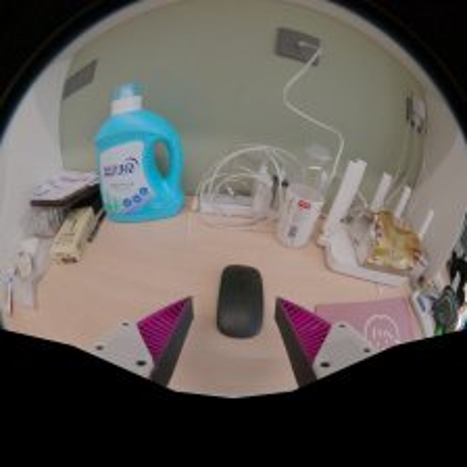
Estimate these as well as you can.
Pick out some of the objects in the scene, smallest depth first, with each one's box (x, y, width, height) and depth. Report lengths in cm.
black computer mouse: [217, 265, 46, 73], 21.6 cm
clear plastic bottle: [275, 144, 56, 104], 26.6 cm
blue detergent bottle: [94, 83, 89, 140], 29.1 cm
white cable: [196, 146, 83, 83], 35.6 cm
white power strip: [200, 194, 54, 23], 36.8 cm

